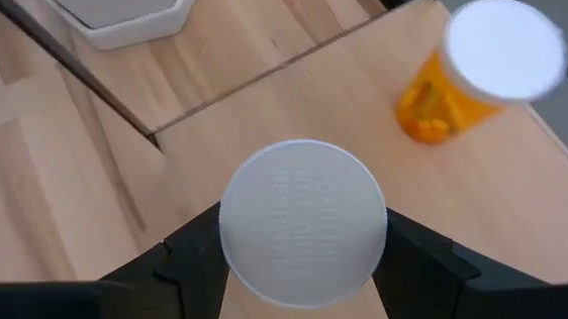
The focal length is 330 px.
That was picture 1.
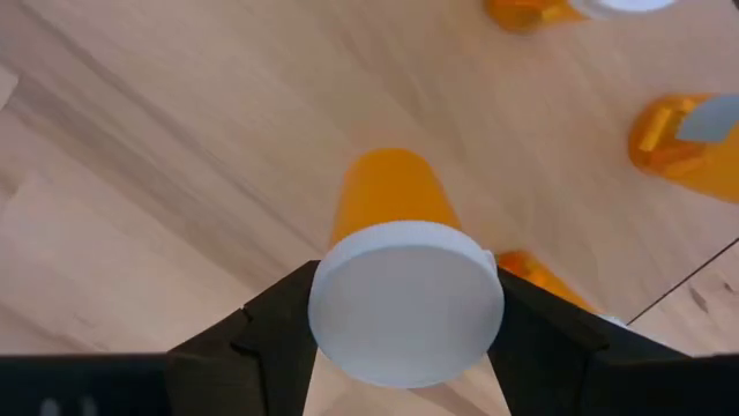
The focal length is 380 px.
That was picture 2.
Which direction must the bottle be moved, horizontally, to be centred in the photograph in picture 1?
left
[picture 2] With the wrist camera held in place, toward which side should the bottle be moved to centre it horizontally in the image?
left
